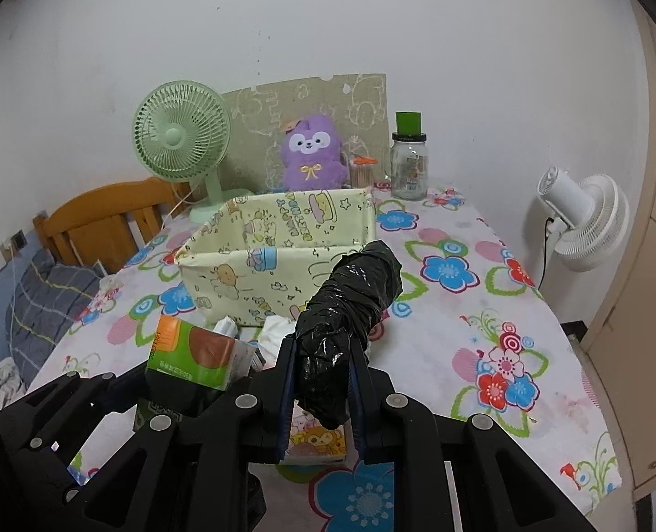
Measured from the camera, the spot at (195,217) is 60 cm away.
In camera coordinates, the black roll at (349,296) has a depth of 13 cm.
The z-distance from the camera to the spot at (488,289) is 31 cm.
From the viewpoint of this photo, the flowered cloth at (453,256) is 38 cm away.
The range from the camera to the spot at (379,401) is 8 cm.
